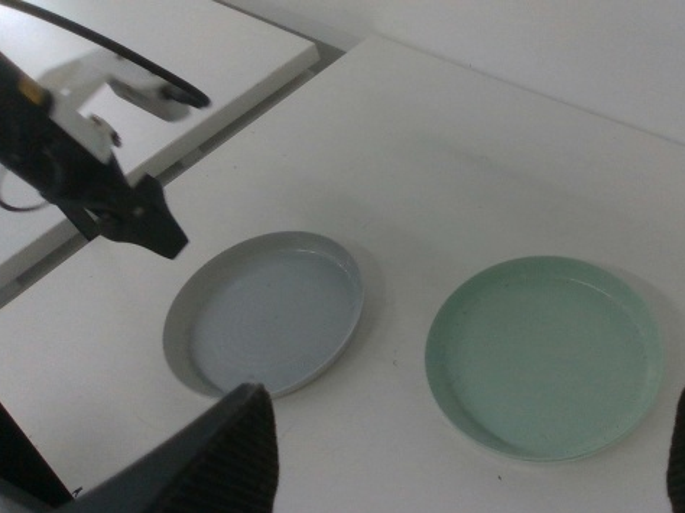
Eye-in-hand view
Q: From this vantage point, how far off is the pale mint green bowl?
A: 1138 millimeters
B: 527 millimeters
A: B: 527 millimeters
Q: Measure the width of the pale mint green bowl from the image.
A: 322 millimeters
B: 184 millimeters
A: B: 184 millimeters
